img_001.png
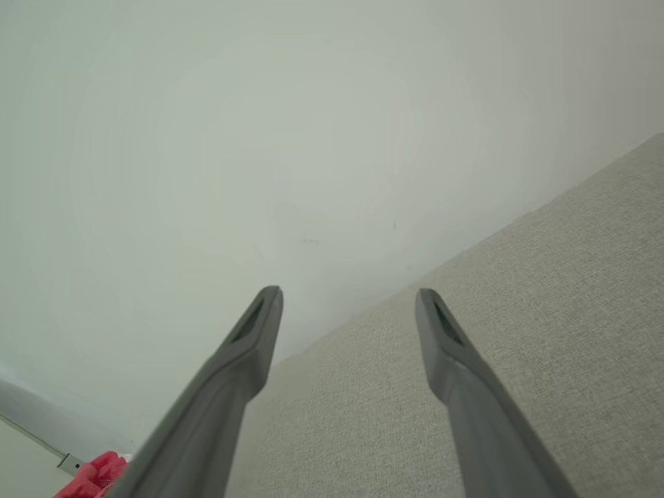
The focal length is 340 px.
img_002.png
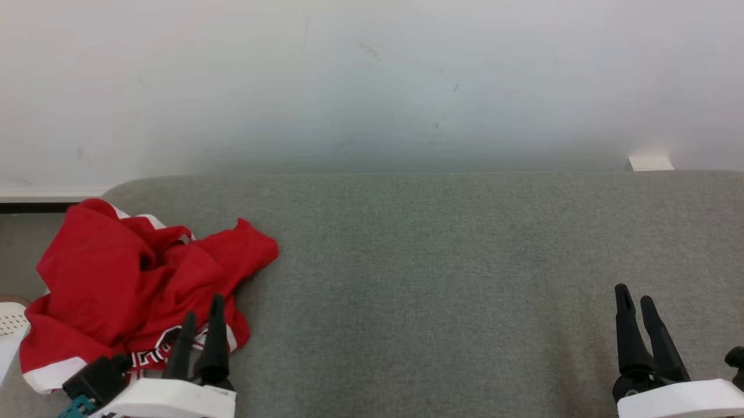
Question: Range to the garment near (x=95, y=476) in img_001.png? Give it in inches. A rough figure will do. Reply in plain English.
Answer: The garment near (x=95, y=476) in img_001.png lies at roughly 18 inches from the camera.

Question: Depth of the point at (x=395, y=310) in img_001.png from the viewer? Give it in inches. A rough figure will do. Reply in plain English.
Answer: The range from the camera to the point at (x=395, y=310) in img_001.png is 15 inches.

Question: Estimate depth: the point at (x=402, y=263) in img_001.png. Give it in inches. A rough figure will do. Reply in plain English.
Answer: The picture puts the point at (x=402, y=263) in img_001.png at a depth of 26 inches.

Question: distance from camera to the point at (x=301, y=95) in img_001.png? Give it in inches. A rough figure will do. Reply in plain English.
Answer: The point at (x=301, y=95) in img_001.png sits 22 inches from the camera.

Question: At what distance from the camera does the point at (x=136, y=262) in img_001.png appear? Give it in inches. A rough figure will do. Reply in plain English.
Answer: The z-distance from the camera to the point at (x=136, y=262) in img_001.png is 30 inches.

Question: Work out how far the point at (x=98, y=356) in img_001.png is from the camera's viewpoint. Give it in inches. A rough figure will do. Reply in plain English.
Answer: Seen from the camera, the point at (x=98, y=356) in img_001.png lies at a depth of 35 inches.

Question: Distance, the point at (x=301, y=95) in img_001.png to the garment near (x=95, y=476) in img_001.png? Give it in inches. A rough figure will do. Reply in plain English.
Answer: A string stretched from the point at (x=301, y=95) in img_001.png to the garment near (x=95, y=476) in img_001.png would measure 25 inches.

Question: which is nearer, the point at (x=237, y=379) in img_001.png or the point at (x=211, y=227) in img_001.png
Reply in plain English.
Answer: For the point at (x=237, y=379) in img_001.png versus the point at (x=211, y=227) in img_001.png, closer to the camera is the point at (x=237, y=379) in img_001.png.

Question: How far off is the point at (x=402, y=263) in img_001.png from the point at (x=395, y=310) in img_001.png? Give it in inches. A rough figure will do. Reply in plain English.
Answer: A string stretched from the point at (x=395, y=310) in img_001.png to the point at (x=402, y=263) in img_001.png would measure 11 inches.

